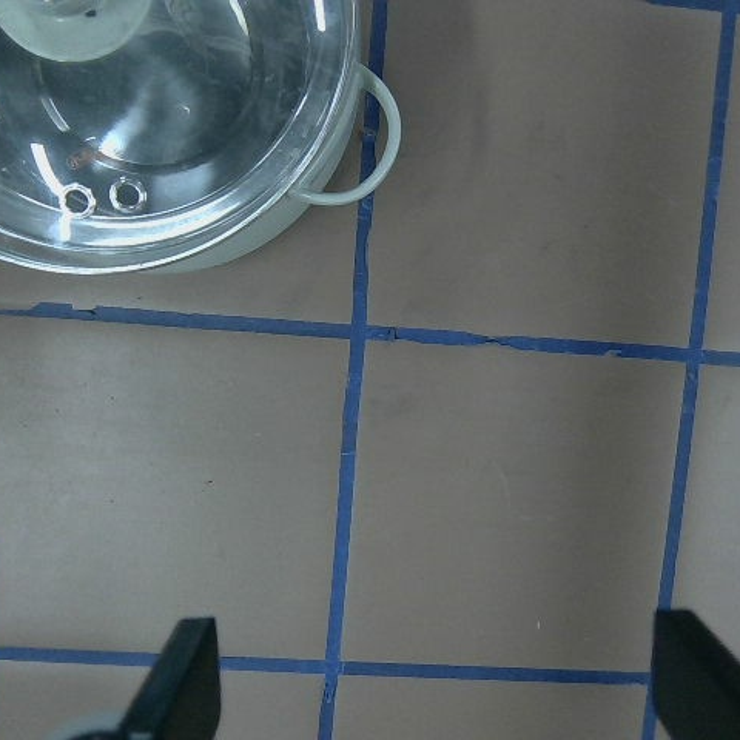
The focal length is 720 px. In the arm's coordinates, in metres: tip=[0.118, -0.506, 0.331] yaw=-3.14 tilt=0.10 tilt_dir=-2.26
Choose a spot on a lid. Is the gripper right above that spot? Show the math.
Lid: pixel (68, 134)
Where the gripper would land: (365, 439)
Offset right in the picture ≈ -0.173 m
Offset up in the picture ≈ 0.192 m
Picture right, in the arm's axes = (cos(yaw), sin(yaw)) = (cos(-3.14), sin(-3.14)) = (-1.000, -0.002)
Picture up, in the arm's axes = (-sin(yaw), cos(yaw)) = (0.002, -1.000)
Move = offset right * picture right + offset up * picture up = -0.173 * (-1.000, -0.002) + 0.192 * (0.002, -1.000) = (0.173, -0.192) m
Target = tip + move = (0.118, -0.506) + (0.173, -0.192) = (0.291, -0.698) m
Distance to move = sqrt(0.173^2 + (-0.192)^2) = 0.258 m
Lined up (within 0.02 m)? 0.258 >= 0.02, so no
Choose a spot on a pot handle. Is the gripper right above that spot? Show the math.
Pot handle: pixel (372, 84)
Where the gripper would land: (365, 439)
Offset right in the picture ≈ 0.002 m
Offset up in the picture ≈ 0.197 m
Picture right, in the arm's axes = (cos(yaw), sin(yaw)) = (cos(-3.14), sin(-3.14)) = (-1.000, -0.002)
Picture up, in the arm's axes = (-sin(yaw), cos(yaw)) = (0.002, -1.000)
Move = offset right * picture right + offset up * picture up = 0.002 * (-1.000, -0.002) + 0.197 * (0.002, -1.000) = (-0.002, -0.197) m
Target = tip + move = (0.118, -0.506) + (-0.002, -0.197) = (0.116, -0.703) m
Distance to move = sqrt((-0.002)^2 + (-0.197)^2) = 0.197 m
Lined up (within 0.02 m)? 0.197 >= 0.02, so no
